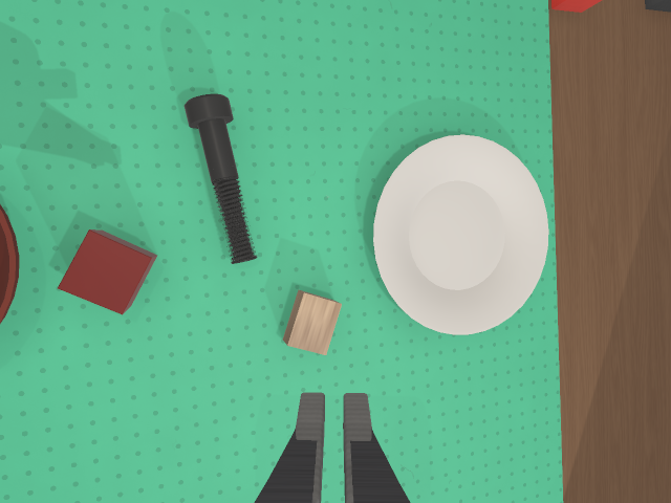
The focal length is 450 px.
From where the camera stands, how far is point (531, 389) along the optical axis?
1.376 ft

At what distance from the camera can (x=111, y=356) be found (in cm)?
31.6

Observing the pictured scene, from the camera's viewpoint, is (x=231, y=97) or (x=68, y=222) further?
(x=231, y=97)

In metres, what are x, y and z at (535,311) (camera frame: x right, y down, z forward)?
(0.186, 0.056, 0.418)

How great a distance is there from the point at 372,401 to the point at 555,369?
0.19 meters

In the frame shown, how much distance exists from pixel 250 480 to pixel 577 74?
1.71 meters

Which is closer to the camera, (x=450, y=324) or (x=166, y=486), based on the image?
(x=166, y=486)

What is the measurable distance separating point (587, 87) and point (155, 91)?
1684mm

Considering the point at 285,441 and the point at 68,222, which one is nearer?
the point at 68,222

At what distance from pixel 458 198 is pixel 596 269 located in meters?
1.49

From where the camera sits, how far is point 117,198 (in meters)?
0.31

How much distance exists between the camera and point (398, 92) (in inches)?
14.64

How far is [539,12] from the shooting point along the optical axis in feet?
1.34

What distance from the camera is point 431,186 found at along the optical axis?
0.38 m

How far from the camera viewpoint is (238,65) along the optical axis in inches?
13.16

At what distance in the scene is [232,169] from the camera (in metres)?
0.31

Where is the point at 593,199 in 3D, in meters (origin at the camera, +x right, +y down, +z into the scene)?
(0.922, -0.185, 1.605)
